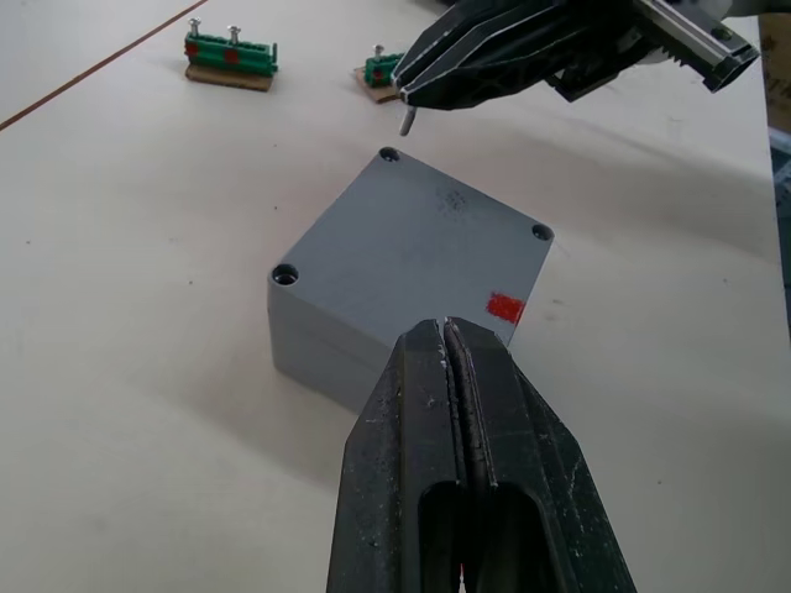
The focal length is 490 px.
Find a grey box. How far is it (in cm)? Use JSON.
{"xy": [413, 246], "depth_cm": 16.0}
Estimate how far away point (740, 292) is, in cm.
26.8
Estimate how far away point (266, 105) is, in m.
0.27
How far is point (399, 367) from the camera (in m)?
0.08
